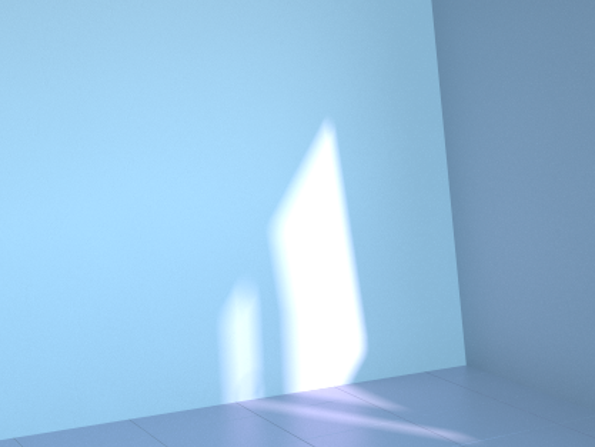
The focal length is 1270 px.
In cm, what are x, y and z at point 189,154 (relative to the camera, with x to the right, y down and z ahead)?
(-38, -24, 454)

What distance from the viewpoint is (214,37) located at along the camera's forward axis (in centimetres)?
460

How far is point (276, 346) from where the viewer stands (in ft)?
15.3

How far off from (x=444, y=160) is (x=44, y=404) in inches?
69.7

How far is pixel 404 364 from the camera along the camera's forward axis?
4.89 m

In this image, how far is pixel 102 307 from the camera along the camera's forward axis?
4415 millimetres

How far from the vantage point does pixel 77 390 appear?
4414 millimetres

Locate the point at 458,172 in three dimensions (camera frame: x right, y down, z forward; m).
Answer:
(0.63, -0.20, 4.92)

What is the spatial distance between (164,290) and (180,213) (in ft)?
0.90

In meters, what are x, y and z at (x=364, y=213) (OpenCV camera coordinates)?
(0.26, -0.04, 4.83)

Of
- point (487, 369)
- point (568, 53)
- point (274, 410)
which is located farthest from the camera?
point (487, 369)

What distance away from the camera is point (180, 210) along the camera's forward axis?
4.52 m

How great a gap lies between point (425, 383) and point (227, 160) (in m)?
1.12

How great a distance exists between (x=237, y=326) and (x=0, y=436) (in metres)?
0.88

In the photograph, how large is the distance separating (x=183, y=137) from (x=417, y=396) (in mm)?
1249

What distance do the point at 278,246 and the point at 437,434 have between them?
982mm

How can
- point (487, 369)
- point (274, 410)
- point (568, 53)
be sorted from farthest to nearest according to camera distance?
point (487, 369)
point (274, 410)
point (568, 53)

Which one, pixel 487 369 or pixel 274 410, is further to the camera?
pixel 487 369

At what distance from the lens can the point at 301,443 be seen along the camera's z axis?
13.4 feet

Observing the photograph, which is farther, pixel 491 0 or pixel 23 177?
pixel 491 0

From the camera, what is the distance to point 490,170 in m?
4.71

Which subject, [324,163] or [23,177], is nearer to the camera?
[23,177]

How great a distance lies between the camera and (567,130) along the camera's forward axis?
427 cm
